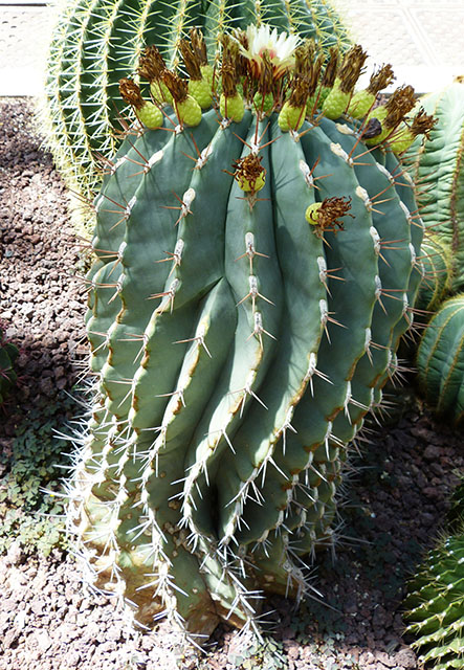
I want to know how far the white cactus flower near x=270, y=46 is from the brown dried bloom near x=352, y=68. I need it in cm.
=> 7.4 cm
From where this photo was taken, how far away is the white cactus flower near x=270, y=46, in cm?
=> 76.9 cm
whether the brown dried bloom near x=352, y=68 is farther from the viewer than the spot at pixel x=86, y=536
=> Nope
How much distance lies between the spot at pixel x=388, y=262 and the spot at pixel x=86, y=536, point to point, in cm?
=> 46.3 cm
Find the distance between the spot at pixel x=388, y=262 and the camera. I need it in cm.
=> 80.6 cm
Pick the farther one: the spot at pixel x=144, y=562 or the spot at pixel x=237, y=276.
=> The spot at pixel x=144, y=562
